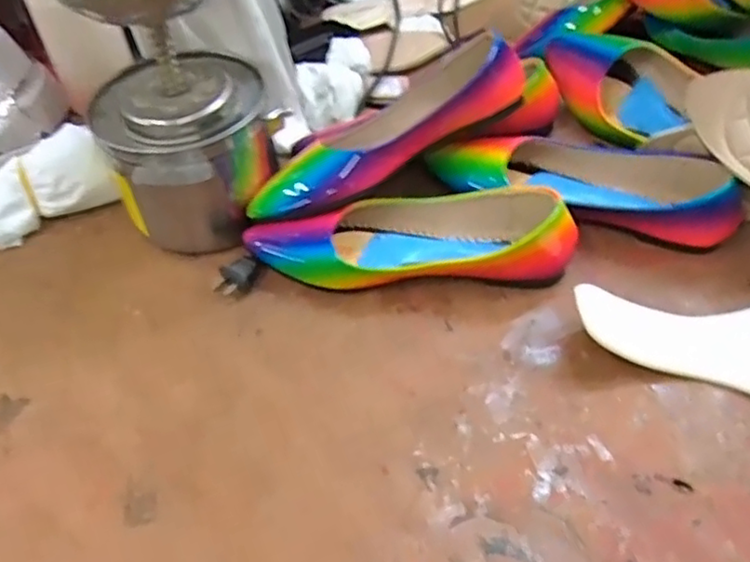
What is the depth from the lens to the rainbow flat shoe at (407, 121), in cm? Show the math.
Edges: (253, 221), (516, 54)
Real span parallel to the image plane ≈ 26.1 cm
Span in pixels = √((516 - 253)² + (221 - 54)²) = 312 px
Focal length ≈ 650 px
Depth = focal length · real span / span in pixels = 650 · 26.1 / 312 = 54.4 cm
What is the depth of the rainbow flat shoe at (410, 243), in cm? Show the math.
Edges: (244, 245), (577, 231)
Real span parallel to the image plane ≈ 26.2 cm
Span in pixels = √((577 - 244)² + (245 - 231)²) = 333 px
Depth = focal length · real span / span in pixels = 650 · 26.2 / 333 = 51.1 cm
